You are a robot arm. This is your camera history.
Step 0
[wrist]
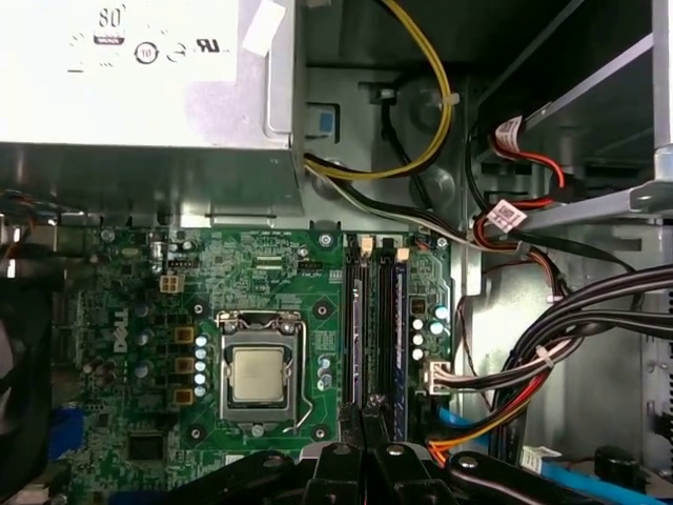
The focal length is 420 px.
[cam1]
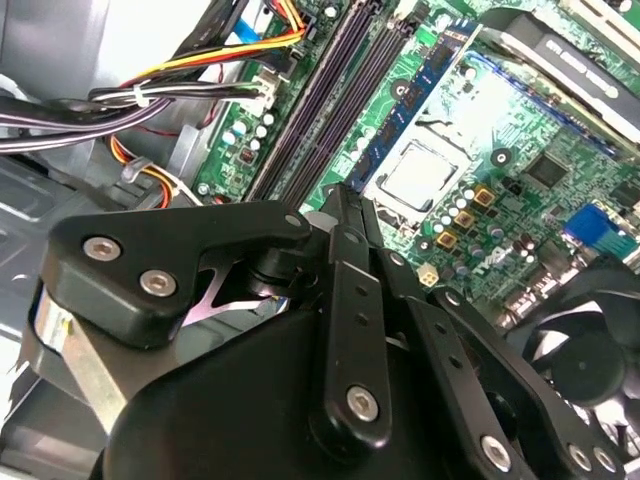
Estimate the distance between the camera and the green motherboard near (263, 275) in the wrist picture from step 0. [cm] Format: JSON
{"result_cm": 25.6}

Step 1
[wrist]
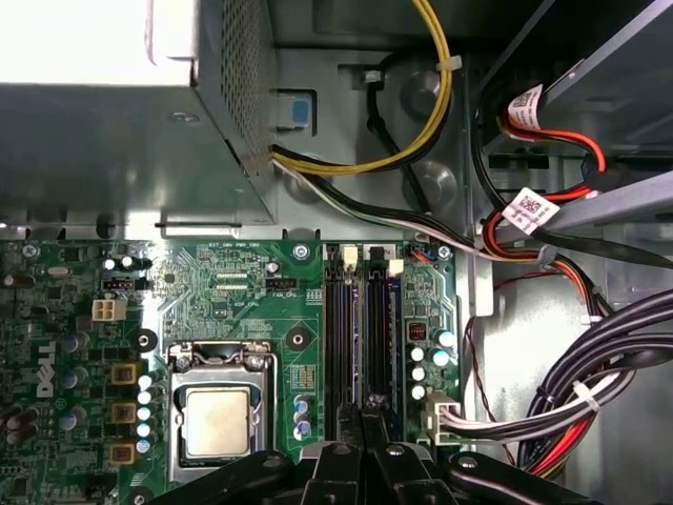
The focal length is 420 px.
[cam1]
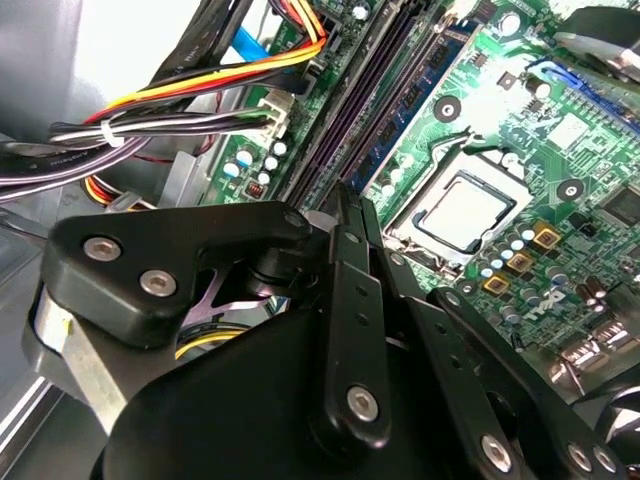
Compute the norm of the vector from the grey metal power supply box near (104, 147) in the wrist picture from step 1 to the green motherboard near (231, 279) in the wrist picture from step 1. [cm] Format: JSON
{"result_cm": 11.5}

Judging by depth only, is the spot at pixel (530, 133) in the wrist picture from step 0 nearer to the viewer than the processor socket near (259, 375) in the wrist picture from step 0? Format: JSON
{"result": true}

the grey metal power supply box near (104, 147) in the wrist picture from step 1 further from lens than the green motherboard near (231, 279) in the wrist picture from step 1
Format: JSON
{"result": false}

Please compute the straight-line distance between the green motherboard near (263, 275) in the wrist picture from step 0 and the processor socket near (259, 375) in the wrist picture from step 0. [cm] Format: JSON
{"result_cm": 6.0}

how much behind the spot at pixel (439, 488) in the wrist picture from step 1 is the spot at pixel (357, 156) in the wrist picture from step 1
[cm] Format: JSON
{"result_cm": 13.8}

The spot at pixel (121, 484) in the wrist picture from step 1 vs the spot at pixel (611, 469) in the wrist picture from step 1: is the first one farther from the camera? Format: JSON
{"result": false}

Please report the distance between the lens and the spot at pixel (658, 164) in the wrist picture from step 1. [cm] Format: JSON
{"result_cm": 22.8}

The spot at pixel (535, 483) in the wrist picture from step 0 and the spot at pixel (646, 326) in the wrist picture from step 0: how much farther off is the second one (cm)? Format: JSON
{"result_cm": 8.6}

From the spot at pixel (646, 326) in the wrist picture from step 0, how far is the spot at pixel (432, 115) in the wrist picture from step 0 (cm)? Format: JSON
{"result_cm": 17.2}

